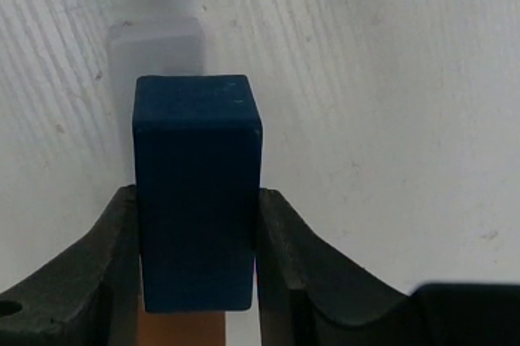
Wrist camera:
Q: Not the length, the width: how wide is the dark blue rectangular block at x=196, y=127?
A: 3.9cm B: 2.8cm
A: B
Q: I'm trying to figure out if the brown block at x=180, y=345 or the dark blue rectangular block at x=196, y=127 is closer to the camera. Which?
A: the dark blue rectangular block B: the brown block
A: A
Q: How long does the dark blue rectangular block at x=196, y=127 measure from end to end?
A: 6.0cm B: 9.1cm
A: A
